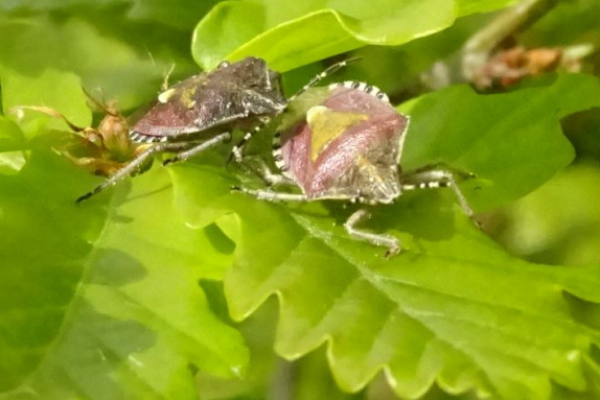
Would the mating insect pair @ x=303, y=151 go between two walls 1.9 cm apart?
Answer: Yes
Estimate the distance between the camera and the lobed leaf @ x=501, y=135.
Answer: 7.7 cm
